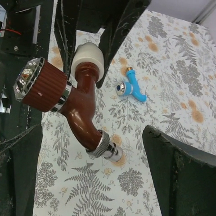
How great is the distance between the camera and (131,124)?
46.6cm

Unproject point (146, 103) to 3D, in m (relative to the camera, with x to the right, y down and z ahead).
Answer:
(0.110, -0.014, 0.517)

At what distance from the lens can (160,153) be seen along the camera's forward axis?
11.4 centimetres

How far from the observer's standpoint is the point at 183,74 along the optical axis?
2.091 ft

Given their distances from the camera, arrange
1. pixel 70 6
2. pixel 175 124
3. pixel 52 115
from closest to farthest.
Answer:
pixel 70 6
pixel 52 115
pixel 175 124

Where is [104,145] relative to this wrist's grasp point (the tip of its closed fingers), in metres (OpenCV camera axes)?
(0.010, 0.012, -0.005)

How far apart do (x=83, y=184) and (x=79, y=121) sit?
265 millimetres

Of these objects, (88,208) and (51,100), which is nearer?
(51,100)

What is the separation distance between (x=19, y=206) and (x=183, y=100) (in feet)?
1.866

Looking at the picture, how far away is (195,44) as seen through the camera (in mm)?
754

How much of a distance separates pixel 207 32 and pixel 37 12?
748mm

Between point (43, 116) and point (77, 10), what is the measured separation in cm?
27.2

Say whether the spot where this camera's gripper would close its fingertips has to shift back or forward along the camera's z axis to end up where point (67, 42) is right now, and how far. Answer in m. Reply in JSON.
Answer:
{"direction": "forward", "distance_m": 0.044}

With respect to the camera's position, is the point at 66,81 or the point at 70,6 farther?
the point at 70,6

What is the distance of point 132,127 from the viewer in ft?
1.524

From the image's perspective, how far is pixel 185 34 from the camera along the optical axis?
29.95 inches

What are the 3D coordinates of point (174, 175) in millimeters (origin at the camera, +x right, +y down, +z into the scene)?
(35, 36, 96)

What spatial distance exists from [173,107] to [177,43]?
309mm

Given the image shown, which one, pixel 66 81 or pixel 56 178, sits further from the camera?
pixel 56 178

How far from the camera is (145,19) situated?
70.3cm

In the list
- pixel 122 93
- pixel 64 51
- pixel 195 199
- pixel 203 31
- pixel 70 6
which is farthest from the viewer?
pixel 203 31

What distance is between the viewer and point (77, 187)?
1.156ft

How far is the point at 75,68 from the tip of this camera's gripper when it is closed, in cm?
8.1

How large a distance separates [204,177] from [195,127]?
0.526m

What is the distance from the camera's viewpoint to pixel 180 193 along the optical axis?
0.295 feet

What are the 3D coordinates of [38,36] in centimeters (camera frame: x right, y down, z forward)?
(-19.6, -20.4, 48.5)

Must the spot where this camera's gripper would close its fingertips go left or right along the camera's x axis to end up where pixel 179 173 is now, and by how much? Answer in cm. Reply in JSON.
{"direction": "right", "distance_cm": 4.9}
